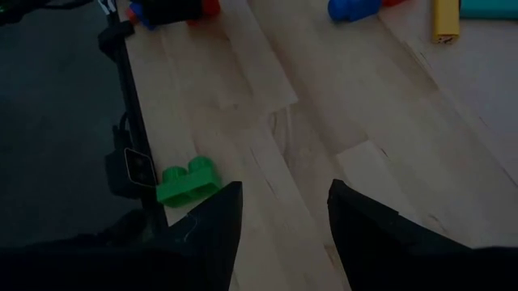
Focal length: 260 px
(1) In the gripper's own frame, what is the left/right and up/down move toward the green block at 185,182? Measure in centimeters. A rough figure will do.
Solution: 9 centimeters to the left; 8 centimeters down
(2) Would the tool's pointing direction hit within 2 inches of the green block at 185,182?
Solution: No
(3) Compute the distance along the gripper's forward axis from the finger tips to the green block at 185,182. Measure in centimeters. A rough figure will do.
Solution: Approx. 15 centimeters
